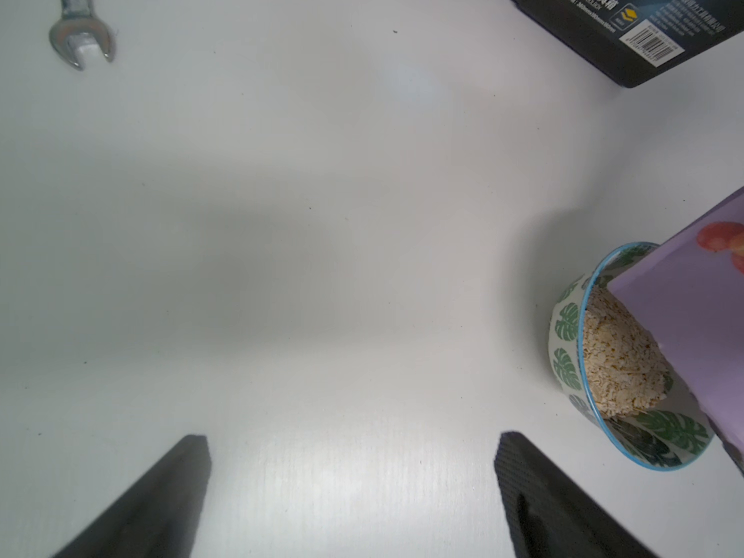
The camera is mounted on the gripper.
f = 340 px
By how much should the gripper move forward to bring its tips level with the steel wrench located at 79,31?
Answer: 14.0 cm or so.
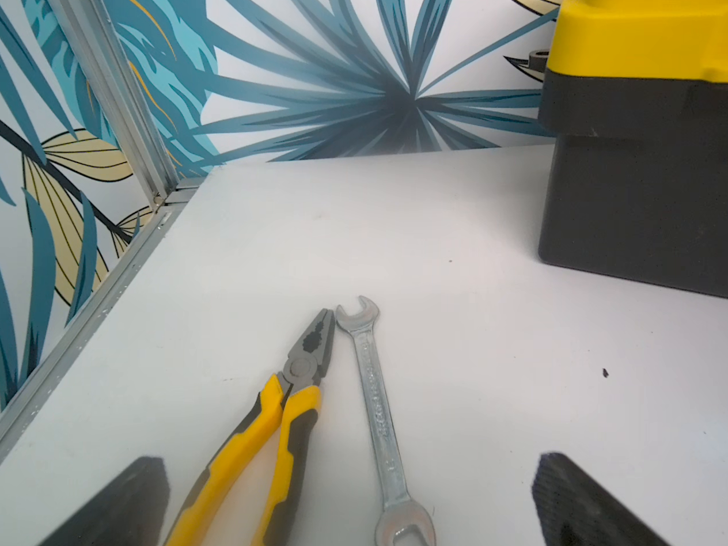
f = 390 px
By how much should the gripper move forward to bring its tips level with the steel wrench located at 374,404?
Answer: 9.4 cm or so.
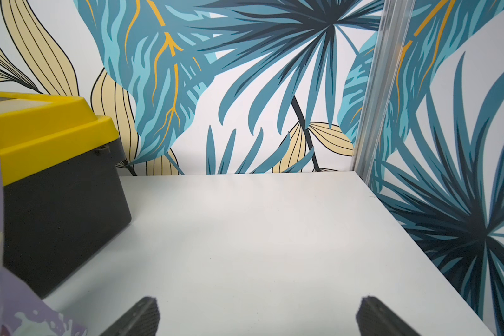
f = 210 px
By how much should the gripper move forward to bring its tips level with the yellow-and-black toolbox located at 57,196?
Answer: 13.7 cm or so.
